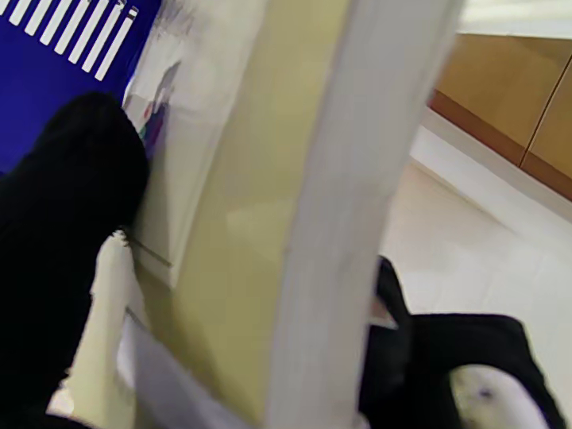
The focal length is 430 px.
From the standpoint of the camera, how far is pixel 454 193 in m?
0.530

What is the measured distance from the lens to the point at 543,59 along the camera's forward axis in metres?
0.572

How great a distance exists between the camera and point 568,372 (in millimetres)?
544

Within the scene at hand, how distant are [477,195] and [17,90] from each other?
0.488 meters

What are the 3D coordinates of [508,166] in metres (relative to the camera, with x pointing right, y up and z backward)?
(0.271, 0.057, -0.551)

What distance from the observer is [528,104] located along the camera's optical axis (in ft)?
1.851

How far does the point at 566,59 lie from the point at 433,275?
32.6 cm

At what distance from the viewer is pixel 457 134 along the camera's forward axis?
53.9cm

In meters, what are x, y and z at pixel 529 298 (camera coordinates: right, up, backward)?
(0.297, -0.104, -0.542)

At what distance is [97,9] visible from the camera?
23.5 cm

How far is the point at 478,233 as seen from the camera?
1.748 feet

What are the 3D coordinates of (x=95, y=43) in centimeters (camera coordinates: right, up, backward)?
(-10.4, 9.3, -23.6)

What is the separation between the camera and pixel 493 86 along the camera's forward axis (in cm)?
55.7

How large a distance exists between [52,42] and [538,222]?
0.553 meters

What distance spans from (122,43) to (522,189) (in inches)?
19.52

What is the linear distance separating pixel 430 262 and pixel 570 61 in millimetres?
318

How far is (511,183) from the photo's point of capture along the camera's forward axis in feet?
1.804
